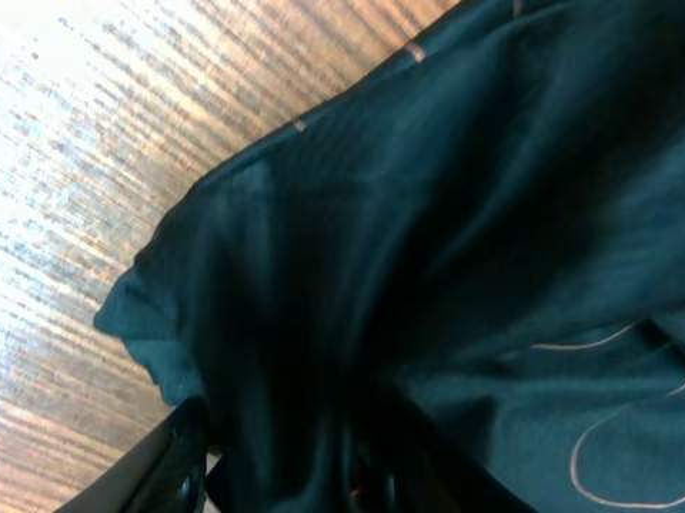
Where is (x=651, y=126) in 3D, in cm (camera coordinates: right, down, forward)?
(6.0, -2.6, 9.6)

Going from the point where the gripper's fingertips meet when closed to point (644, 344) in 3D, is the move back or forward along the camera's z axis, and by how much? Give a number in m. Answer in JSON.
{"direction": "forward", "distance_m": 0.019}

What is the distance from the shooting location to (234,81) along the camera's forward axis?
0.250 feet

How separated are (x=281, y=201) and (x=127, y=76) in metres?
0.03

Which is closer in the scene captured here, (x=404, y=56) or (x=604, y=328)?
(x=404, y=56)

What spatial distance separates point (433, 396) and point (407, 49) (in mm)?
70

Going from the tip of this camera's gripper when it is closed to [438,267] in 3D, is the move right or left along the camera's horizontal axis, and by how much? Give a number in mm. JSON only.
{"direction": "right", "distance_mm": 29}

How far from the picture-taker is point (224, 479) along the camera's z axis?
0.317 ft

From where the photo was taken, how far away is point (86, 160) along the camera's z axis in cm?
7.4

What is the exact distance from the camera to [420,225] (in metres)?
0.09

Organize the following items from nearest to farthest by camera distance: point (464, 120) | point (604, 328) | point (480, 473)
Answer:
1. point (480, 473)
2. point (464, 120)
3. point (604, 328)

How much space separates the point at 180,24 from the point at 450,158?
0.05m

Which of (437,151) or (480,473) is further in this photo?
(437,151)

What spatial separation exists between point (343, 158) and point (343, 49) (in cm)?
1.8

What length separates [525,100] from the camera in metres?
0.09

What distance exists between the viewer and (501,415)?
4.22 inches

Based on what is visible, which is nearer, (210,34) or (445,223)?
(210,34)

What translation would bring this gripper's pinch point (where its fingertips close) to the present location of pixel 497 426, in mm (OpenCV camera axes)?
(44, 5, 13)

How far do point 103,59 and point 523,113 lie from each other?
0.07m

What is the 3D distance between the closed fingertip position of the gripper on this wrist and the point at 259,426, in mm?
8

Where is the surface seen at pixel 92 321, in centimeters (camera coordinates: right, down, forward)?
(-4.7, 1.2, 8.2)

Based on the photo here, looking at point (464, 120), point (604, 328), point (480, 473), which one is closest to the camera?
point (480, 473)

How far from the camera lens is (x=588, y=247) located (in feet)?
0.32

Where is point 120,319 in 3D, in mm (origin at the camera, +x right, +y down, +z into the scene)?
(-41, 12, 83)

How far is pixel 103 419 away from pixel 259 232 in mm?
50

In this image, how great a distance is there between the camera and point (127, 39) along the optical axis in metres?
0.07

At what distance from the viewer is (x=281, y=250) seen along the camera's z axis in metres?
0.09
